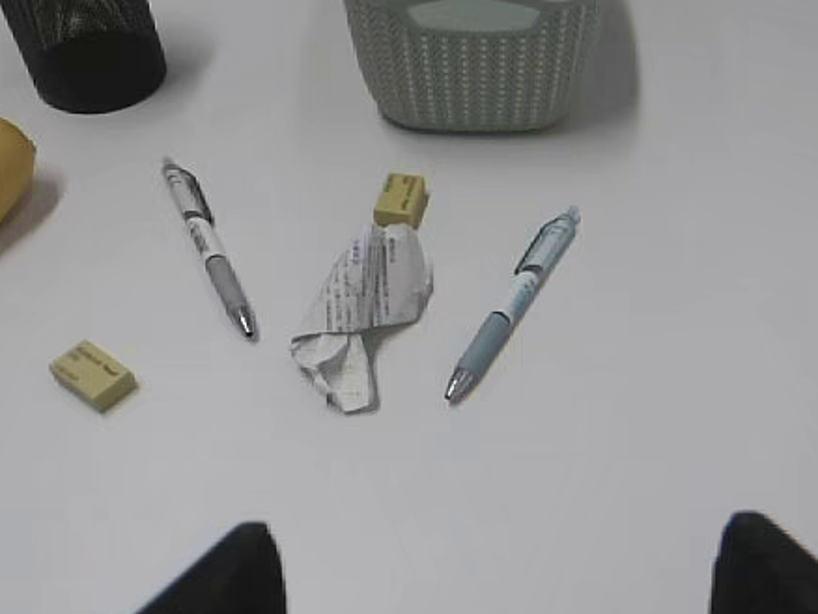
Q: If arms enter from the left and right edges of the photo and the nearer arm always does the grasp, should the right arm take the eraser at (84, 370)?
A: no
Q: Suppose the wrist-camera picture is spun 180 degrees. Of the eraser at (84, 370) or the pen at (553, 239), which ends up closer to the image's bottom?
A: the pen
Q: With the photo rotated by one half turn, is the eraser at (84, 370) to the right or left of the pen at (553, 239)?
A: right
